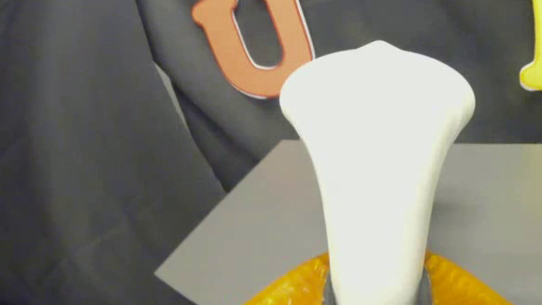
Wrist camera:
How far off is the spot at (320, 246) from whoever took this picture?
25.1cm
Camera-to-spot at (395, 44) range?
40.1cm
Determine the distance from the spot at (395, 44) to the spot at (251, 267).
39.6cm
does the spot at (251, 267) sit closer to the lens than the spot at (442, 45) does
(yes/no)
yes
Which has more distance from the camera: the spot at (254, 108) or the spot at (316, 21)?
the spot at (254, 108)
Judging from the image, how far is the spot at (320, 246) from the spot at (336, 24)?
37.7cm
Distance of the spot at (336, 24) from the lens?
43.2cm
